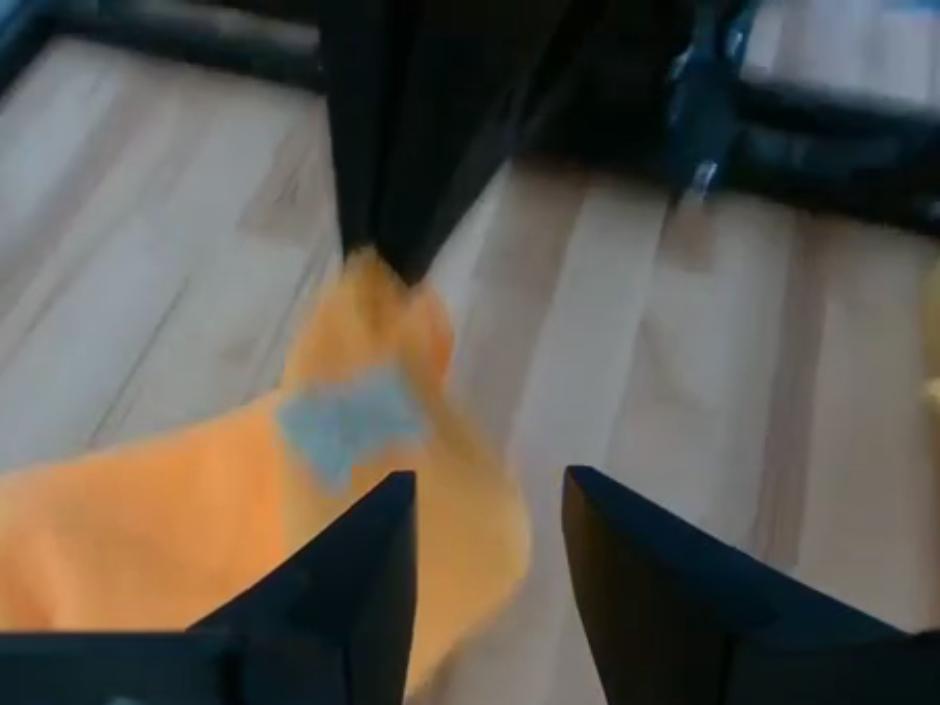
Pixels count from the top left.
horizontal and vertical TCP correction for the cloth near <111, 541> = left by 5.7 inches, down by 4.3 inches
lens-to-white printed care label near <346, 419> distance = 4.8 inches
end effector to the cloth near <111, 541> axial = 5.9 inches
end effector lateral offset to the white printed care label near <346, 419> = left by 1.0 inches
gripper-frame up/down to the white printed care label near <346, 419> = up by 0.3 inches
